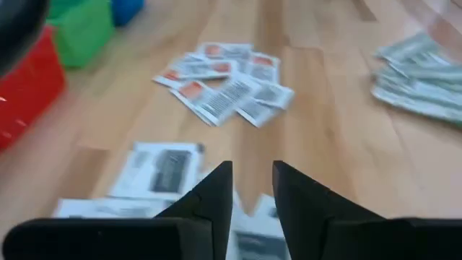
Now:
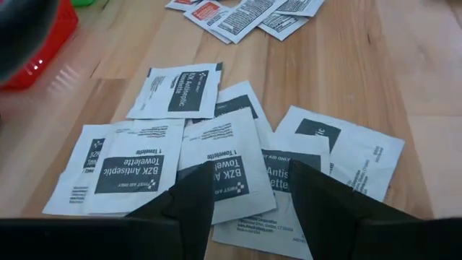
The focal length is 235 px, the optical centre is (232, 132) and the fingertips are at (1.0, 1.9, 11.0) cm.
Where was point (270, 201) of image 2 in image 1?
out of view
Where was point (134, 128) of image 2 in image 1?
[115, 207]
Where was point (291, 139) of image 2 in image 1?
[264, 221]
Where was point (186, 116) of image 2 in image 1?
[166, 197]
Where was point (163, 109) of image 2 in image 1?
[144, 188]
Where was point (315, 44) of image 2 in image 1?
[286, 135]
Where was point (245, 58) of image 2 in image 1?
[225, 142]
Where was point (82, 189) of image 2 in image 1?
out of view
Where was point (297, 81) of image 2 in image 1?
[269, 170]
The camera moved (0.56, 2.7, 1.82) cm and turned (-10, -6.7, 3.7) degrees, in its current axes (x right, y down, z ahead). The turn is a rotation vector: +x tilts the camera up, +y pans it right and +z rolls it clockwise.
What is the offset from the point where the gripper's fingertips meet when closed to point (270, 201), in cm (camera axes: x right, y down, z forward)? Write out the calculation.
Same point in image 1: out of view, so can't triangulate
Depth by eye ≈ 10.7 cm
Right of the camera = (x - centre x) · depth / focal length = (270 - 232) · 10.7 / 235 = 1.7 cm
Down from the camera = (y - centre y) · depth / focal length = (201 - 132) · 10.7 / 235 = 3.1 cm
Offset = (right, down, depth) - fingertips = (1.7, 3.1, 10.7) - (1.0, 1.9, 11.0) = (0.7, 1.2, -0.3) cm
Between the fingers? maybe
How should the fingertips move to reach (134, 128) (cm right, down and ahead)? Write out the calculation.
Same point in image 1: (115, 207)
Lens distortion: small
Without the rotation = (115, 207) rotated by (10, 6.7, -3.7) degrees = (155, 167)
Parallax in y = 167 - 128 = 39 px
Pixels from centre = 167 - 132 = 35 px
Depth = (focal length · move down - pixels from centre · move ahead) / parallax = (235 · 2.7 - 35 · 1.82) / 39 = (634.5 - 63.7) / 39 = 570.8 / 39 = 14.6 cm
Right of the camera = (x - centre x) · depth / focal length = (134 - 232) · 14.6 / 235 = -6.1 cm
Down from the camera = (y - centre y) · depth / focal length = (128 - 132) · 14.6 / 235 = -0.2 cm
Offset = (right, down, depth) - fingertips = (-6.1, -0.2, 14.6) - (1.0, 1.9, 11.0) = (-7.1, -2.1, 3.6) cm
Between the fingers? no
